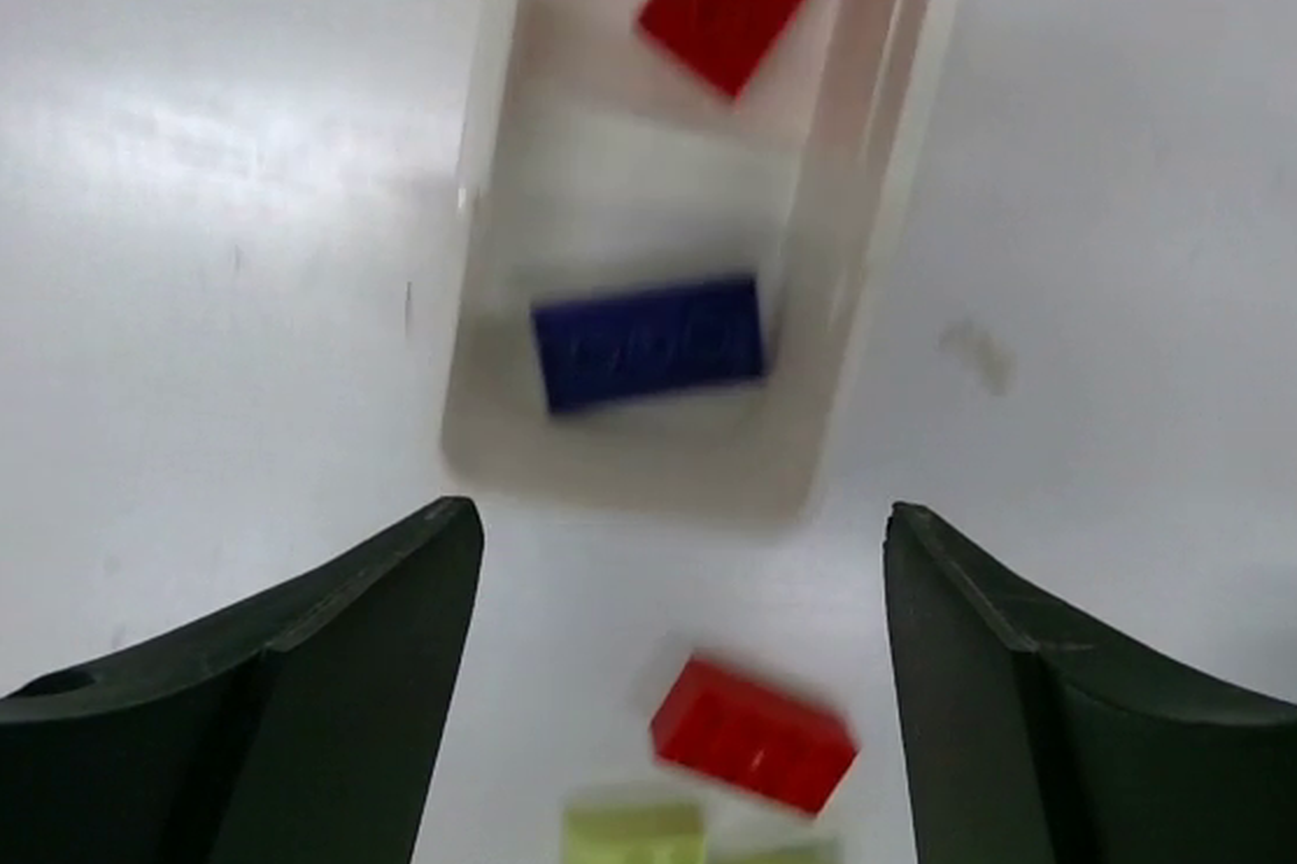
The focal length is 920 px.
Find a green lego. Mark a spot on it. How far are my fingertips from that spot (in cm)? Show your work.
Where the fingertips would meet: at (666, 523), depth: about 14.9 cm
Green lego: at (634, 860), depth: about 30.7 cm
Forward = object depth - fingertip depth = 30.7 - 14.9 = 15.8 cm
Right of the fingertips: about -1.7 cm
Down from the fingertips: about 13.1 cm
Straight-line distance = sqrt(forward^2 + right^2 + down^2) = sqrt(15.8^2 + (-1.7)^2 + 13.1^2) = 20.6 cm
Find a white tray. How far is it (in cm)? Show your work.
Location: (606, 168)
Edge pixels: (468, 127), (905, 198)
Size in the image = sqrt((905 - 468)^2 + (198 - 127)^2) = 443 px
True size: about 11.8 cm
Distance = focal length * true size / size in the image = 920 * 11.8 / 443 = 24.5 cm
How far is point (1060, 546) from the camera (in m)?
0.321
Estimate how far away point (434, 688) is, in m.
0.129
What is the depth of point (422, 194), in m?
0.248
